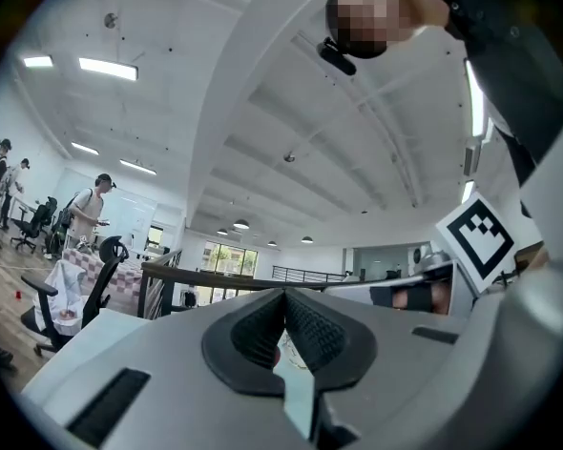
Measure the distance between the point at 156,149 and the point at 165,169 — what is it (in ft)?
2.985

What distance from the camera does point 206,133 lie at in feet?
3.603

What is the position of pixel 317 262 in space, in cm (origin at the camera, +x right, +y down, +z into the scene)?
(167.6, 178.1, 651.9)

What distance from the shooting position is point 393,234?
4385 millimetres

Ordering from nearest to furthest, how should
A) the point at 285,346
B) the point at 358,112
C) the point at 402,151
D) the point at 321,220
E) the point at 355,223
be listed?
1. the point at 285,346
2. the point at 358,112
3. the point at 402,151
4. the point at 355,223
5. the point at 321,220

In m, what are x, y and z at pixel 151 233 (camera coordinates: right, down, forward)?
(-5.034, 0.350, 4.452)

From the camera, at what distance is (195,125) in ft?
8.055

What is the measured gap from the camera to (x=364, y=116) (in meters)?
1.675

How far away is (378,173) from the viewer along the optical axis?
3.169 meters

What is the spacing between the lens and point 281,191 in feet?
16.108

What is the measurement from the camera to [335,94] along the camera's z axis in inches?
64.02

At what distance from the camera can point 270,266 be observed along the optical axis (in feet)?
24.865

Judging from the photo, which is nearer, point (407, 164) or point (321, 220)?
point (407, 164)

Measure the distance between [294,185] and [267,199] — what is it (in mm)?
1362

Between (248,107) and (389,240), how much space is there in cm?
576.3

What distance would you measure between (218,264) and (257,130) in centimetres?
622.2

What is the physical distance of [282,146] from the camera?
2.957 metres

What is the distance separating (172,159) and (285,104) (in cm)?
370.0

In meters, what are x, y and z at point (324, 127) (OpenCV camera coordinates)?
(0.778, -1.757, 2.204)

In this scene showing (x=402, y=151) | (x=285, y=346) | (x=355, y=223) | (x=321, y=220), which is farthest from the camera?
(x=321, y=220)

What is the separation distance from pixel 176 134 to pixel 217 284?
3835 millimetres

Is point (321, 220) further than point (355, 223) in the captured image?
Yes

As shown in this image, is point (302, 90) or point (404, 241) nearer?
point (302, 90)
